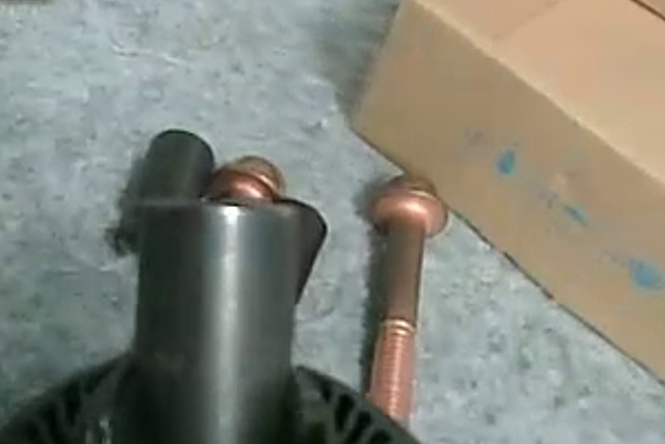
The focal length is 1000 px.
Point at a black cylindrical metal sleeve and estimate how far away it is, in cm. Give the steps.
Location: (209, 396)
Endpoints: (133, 359), (292, 365)
Size in the image = √((292 - 133)² + (365 - 359)²) = 159 px
Actual size ≈ 1.9 cm
Distance from the camera = focal length · actual size / size in the image = 1000 · 1.9 / 159 = 11.9 cm
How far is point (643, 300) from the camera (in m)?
0.240
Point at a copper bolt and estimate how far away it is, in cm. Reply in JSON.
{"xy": [406, 209], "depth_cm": 25.2}
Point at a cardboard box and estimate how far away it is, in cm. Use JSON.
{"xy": [643, 85], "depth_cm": 33.4}
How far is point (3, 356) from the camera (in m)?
0.212
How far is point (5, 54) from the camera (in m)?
0.273
